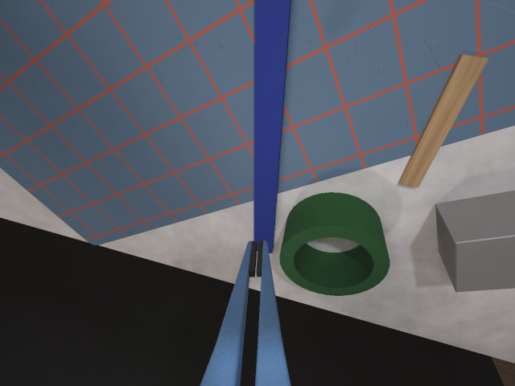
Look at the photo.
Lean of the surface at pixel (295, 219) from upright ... 0°
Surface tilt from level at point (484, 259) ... 0°
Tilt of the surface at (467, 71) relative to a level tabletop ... 0°
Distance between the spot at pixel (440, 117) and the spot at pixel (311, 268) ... 18.9 centimetres
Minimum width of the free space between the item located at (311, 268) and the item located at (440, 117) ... 3.6 centimetres
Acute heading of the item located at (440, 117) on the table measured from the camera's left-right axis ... 87°
